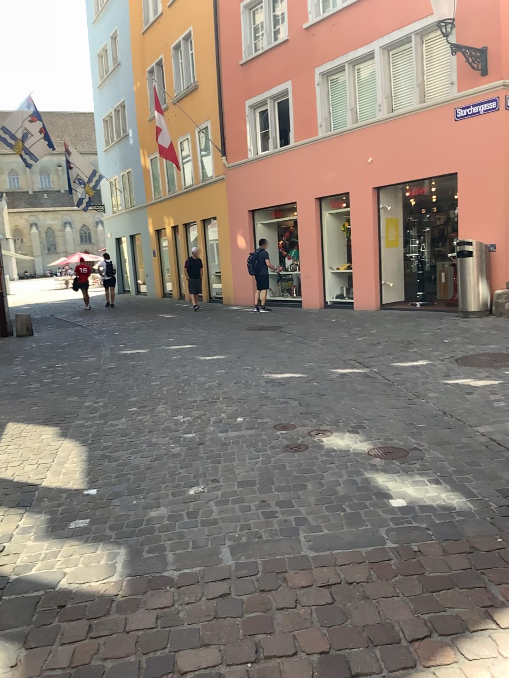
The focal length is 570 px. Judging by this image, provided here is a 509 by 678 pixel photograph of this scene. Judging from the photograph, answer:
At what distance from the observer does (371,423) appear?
4.17 metres

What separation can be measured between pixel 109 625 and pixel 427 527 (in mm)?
1445

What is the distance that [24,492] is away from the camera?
341 centimetres

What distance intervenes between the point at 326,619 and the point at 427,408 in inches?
110

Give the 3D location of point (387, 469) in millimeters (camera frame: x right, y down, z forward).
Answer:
(769, 771, 3311)

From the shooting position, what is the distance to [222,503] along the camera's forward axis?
9.80 feet

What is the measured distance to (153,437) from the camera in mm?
4266

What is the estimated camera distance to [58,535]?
111 inches

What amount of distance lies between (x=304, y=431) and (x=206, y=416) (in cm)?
100

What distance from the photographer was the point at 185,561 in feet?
8.02

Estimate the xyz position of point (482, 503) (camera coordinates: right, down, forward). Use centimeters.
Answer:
(114, 84, 285)

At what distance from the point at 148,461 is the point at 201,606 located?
1.71m

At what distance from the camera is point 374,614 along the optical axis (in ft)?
6.54

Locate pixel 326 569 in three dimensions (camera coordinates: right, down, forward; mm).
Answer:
(287, 947, 2305)

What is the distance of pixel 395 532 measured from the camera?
8.46 feet

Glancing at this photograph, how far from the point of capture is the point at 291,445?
386 centimetres

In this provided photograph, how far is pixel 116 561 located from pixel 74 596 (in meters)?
0.26
